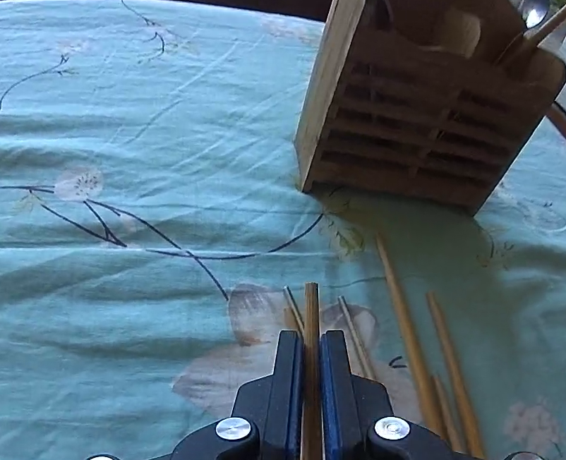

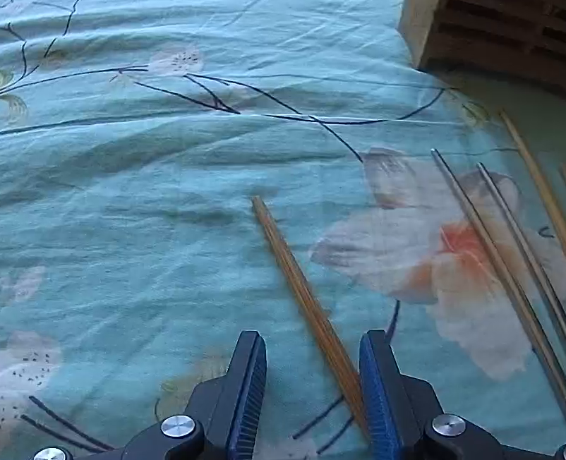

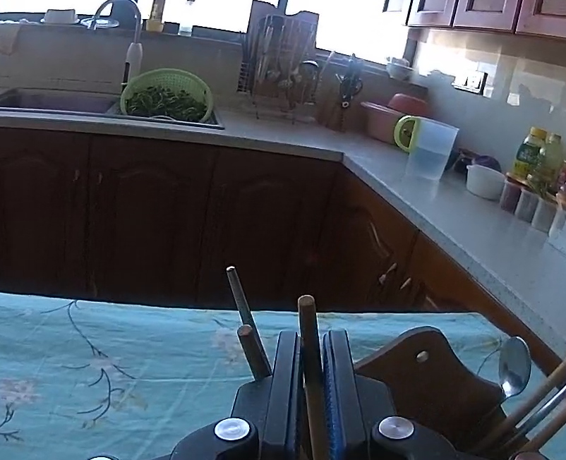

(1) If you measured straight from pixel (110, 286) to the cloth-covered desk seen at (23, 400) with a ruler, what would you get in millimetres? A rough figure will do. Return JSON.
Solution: {"value_mm": 1062}
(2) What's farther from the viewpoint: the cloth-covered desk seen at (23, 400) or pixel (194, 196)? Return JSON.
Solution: {"value": "pixel (194, 196)"}
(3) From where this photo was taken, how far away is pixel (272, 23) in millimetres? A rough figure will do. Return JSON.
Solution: {"value_mm": 1628}
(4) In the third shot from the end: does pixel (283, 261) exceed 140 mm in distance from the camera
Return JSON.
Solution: {"value": true}
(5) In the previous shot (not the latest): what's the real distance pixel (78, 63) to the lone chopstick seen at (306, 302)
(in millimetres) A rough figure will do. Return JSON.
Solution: {"value_mm": 198}
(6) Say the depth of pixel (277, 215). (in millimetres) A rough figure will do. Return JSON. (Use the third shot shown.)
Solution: {"value_mm": 1376}
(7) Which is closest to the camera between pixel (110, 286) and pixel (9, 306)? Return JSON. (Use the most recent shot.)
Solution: {"value": "pixel (9, 306)"}
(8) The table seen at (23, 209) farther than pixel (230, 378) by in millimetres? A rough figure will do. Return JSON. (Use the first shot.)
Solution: {"value_mm": 35}
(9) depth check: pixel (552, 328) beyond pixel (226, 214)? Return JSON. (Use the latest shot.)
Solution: {"value": false}
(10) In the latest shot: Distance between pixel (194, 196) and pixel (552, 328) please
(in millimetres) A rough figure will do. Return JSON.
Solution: {"value_mm": 1032}
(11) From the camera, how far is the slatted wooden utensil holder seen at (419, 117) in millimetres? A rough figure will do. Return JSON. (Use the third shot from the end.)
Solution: {"value_mm": 264}
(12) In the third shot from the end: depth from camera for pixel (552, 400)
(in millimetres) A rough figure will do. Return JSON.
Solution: {"value_mm": 225}
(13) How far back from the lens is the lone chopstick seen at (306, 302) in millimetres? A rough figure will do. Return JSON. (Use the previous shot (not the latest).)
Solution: {"value_mm": 153}
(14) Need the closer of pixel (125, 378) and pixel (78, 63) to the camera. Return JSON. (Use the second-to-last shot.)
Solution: {"value": "pixel (125, 378)"}
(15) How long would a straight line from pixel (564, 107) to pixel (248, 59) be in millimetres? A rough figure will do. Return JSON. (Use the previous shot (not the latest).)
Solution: {"value_mm": 226}
